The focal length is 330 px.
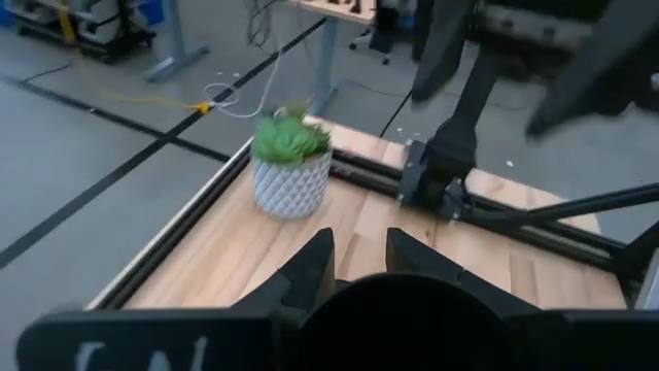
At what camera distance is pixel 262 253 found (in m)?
0.54

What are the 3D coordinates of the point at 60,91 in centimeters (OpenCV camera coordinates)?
(-180.3, -64.5, 218.6)

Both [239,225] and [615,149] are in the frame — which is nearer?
[239,225]

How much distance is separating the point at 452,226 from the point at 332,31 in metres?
2.02

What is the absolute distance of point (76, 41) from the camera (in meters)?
2.50

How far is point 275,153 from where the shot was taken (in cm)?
49.4

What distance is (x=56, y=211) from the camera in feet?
4.98

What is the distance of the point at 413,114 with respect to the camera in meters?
2.63

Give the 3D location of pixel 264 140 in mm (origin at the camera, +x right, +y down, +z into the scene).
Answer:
(-102, -71, 498)

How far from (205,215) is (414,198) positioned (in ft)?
1.25

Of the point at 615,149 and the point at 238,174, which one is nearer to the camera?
the point at 238,174

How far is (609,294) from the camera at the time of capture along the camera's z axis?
1.882ft

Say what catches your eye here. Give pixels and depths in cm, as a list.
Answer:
- white pot (290, 170): 50.8 cm

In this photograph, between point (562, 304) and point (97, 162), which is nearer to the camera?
point (562, 304)

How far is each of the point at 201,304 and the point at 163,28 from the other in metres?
3.30

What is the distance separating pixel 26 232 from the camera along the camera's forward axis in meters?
1.42

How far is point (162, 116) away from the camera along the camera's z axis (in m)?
2.16

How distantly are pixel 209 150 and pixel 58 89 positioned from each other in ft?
3.91
